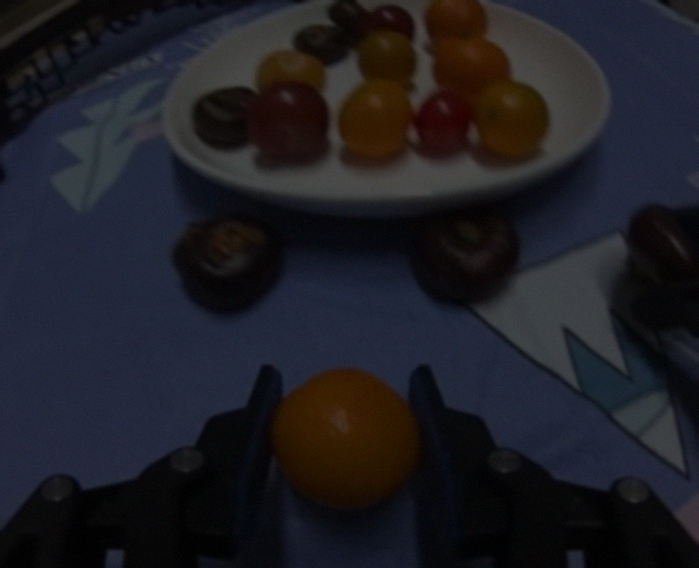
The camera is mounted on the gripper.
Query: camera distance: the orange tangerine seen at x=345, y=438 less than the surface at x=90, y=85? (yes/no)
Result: Yes
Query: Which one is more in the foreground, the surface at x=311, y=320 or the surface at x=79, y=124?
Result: Looks like the surface at x=311, y=320.
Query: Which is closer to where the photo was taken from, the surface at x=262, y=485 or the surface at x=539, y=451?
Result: The surface at x=262, y=485 is closer to the camera.
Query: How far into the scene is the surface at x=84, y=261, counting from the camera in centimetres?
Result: The surface at x=84, y=261 sits about 19.8 cm away.
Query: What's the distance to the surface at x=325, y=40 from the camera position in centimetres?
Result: Looks like 25.9 cm.
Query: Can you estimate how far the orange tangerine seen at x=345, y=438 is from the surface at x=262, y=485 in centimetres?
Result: Somewhere around 2.2 cm.
